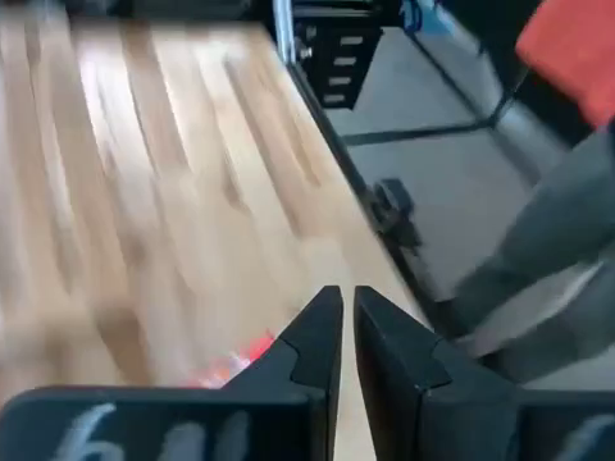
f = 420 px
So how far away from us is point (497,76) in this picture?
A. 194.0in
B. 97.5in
B.
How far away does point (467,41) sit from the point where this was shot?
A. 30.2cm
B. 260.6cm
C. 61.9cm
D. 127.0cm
B.
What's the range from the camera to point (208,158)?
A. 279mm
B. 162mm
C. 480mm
C.
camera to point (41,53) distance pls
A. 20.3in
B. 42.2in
A.
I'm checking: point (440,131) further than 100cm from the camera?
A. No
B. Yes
B.
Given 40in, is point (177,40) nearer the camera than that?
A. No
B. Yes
B.
